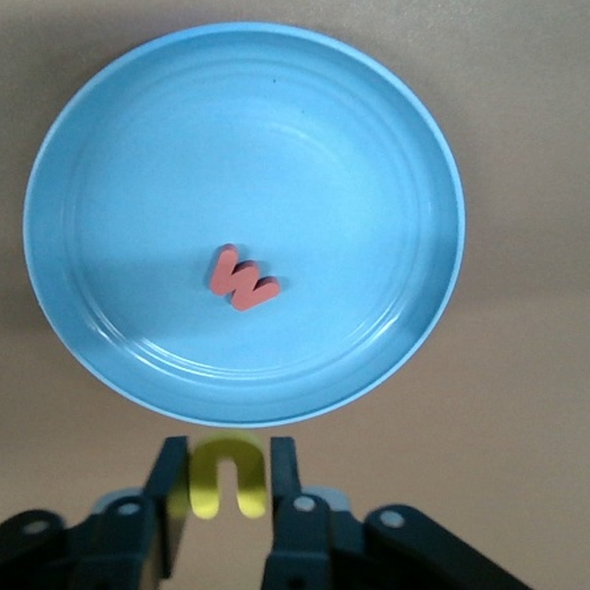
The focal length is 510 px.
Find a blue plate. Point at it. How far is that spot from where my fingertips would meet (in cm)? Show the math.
Where the fingertips would meet: at (229, 461), depth: about 16.4 cm
Blue plate: at (262, 137), depth: about 22.4 cm
Ahead = object depth - fingertip depth = 22.4 - 16.4 = 6.0 cm
Right of the fingertips: about 1.0 cm
Down from the fingertips: about -12.1 cm
Distance = sqrt(ahead^2 + right^2 + down^2) = sqrt(6.0^2 + 1.0^2 + (-12.1)^2) = 13.5 cm
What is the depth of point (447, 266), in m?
0.24
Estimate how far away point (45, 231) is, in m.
0.23
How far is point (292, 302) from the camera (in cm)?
26.2
